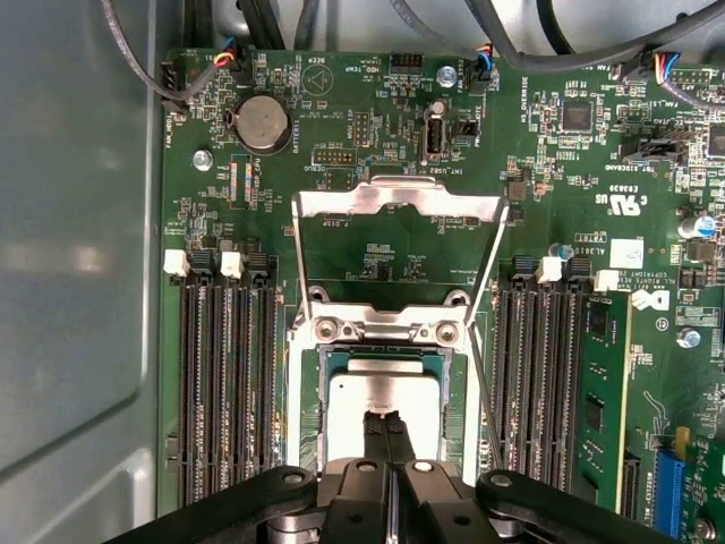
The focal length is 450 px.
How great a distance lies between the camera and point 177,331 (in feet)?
0.586

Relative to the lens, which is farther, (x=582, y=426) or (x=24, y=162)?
(x=582, y=426)

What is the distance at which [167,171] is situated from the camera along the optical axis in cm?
17.8

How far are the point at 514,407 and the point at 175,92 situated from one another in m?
0.176

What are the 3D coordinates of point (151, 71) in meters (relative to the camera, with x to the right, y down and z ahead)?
(-0.079, -0.079, 0.169)

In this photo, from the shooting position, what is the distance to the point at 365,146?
0.177 meters

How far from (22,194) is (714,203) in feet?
0.771

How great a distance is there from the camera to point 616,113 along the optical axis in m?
0.176

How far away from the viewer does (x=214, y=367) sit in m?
0.179

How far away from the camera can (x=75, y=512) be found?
138 millimetres

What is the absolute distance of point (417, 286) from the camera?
7.06 inches

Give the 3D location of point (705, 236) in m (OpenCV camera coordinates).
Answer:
(0.138, -0.018, 0.177)

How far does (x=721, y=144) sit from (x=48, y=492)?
0.855 feet

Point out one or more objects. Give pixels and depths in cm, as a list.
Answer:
- green motherboard (340,126): 17.7 cm

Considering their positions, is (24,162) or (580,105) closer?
(24,162)

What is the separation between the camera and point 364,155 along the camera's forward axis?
178 mm

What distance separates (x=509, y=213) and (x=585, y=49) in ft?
0.268
